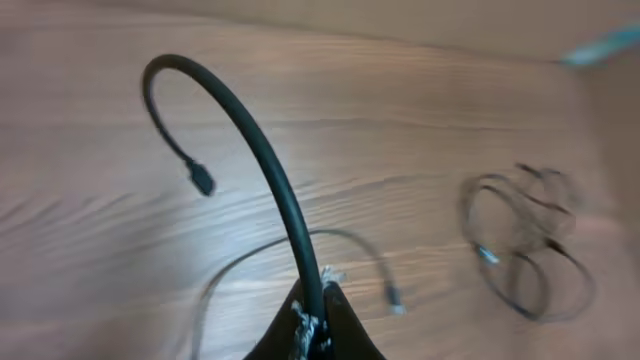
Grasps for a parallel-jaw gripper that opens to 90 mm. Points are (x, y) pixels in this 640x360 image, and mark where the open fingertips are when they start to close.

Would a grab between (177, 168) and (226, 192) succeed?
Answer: No

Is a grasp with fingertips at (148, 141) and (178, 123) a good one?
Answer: Yes

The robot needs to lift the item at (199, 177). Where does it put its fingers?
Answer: [[172, 166], [197, 151]]

